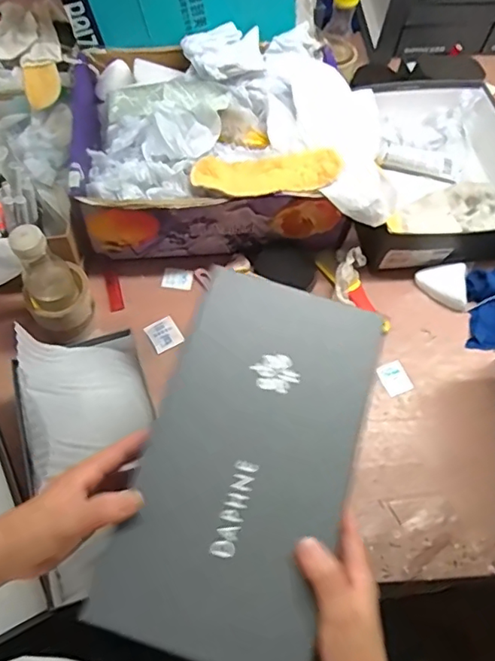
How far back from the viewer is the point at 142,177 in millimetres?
719

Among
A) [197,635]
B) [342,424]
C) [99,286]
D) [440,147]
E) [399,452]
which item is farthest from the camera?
[440,147]

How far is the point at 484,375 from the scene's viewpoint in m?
0.79

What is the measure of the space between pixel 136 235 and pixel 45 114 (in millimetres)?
271

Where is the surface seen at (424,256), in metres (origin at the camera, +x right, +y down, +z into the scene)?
(0.262, -0.110, 0.827)

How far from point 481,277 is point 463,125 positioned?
323 mm

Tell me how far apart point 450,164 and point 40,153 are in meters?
0.66

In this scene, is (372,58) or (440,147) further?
(372,58)

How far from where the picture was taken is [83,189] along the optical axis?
731mm

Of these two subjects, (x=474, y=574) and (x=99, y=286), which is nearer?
(x=474, y=574)

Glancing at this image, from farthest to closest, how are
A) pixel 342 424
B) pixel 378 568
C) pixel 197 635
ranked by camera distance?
pixel 378 568, pixel 342 424, pixel 197 635

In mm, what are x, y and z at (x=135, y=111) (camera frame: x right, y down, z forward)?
(-163, -316, 786)

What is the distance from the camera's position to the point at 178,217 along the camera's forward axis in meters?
0.74

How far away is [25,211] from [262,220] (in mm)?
321

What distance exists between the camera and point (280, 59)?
0.85m

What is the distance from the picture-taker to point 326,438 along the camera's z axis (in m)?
0.43

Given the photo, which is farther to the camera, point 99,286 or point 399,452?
point 99,286

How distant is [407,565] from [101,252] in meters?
0.58

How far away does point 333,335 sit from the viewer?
46.4 centimetres

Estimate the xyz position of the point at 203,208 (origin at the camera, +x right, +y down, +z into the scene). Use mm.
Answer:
(-60, -164, 735)

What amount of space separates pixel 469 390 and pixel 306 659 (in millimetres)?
510

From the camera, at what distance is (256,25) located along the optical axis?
0.85 metres

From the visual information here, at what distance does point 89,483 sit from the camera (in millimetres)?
418
